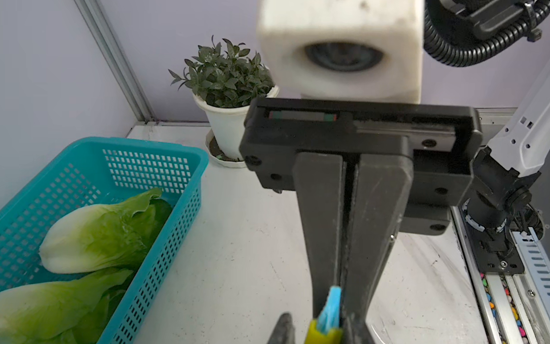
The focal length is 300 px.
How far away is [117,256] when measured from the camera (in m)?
0.485

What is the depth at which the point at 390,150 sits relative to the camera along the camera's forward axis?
0.382ft

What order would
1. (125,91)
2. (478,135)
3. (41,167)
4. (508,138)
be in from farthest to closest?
1. (125,91)
2. (41,167)
3. (508,138)
4. (478,135)

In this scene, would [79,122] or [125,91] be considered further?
[125,91]

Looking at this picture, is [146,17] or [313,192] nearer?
[313,192]

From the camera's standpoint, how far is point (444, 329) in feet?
1.320

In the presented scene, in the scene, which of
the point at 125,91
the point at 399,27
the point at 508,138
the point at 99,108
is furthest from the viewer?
the point at 125,91

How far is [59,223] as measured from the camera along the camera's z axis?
1.705ft

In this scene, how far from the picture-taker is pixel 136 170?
24.50 inches

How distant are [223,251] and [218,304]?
8.4 cm

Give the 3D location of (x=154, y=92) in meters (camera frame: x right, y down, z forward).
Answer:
(-0.288, -0.186, 0.796)

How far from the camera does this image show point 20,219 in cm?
53.3

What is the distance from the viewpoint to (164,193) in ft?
2.060

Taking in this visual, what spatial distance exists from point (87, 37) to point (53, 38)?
7.9 centimetres

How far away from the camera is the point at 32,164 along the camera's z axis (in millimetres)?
588

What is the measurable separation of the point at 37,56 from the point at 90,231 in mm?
315

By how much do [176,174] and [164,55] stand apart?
291 millimetres

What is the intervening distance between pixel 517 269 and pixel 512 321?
7.9cm

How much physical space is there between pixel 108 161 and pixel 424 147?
0.627 m

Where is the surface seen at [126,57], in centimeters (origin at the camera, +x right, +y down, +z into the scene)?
(-32.9, -24.6, 74.3)

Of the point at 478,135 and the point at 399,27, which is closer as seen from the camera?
the point at 399,27

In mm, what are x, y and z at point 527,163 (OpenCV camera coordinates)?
(347, -11, 359)

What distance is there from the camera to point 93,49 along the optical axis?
2.295ft
